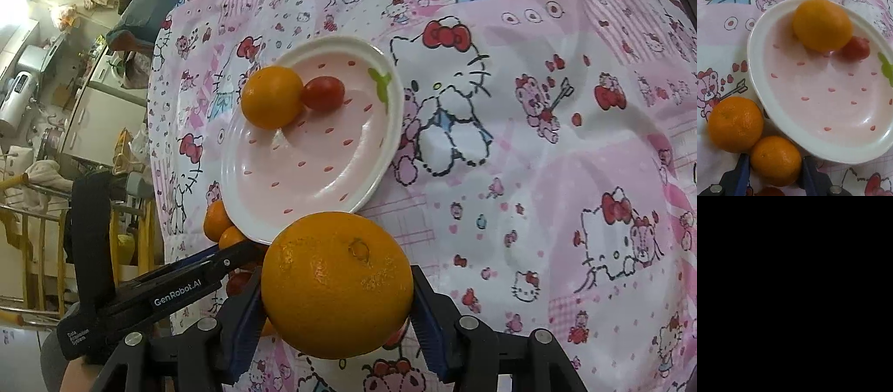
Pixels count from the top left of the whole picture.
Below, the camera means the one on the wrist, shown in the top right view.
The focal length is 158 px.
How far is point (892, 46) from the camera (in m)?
0.184
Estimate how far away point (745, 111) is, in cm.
11.4
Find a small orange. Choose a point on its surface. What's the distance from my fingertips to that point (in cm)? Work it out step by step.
Where the fingertips would meet: pixel (775, 161), depth ≈ 13.1 cm
Small orange: pixel (775, 160), depth ≈ 10.6 cm
Forward = object depth − fingertip depth = 10.6 − 13.1 = -2.5 cm
Right of the fingertips ≈ 0.1 cm
Down from the fingertips ≈ -0.7 cm
Total distance = √(forward² + right² + down²) = √((-2.5)² + 0.1² + (-0.7)²) = 2.6 cm
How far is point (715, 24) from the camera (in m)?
0.136
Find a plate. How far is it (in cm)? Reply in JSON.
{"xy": [825, 152], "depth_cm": 12.2}
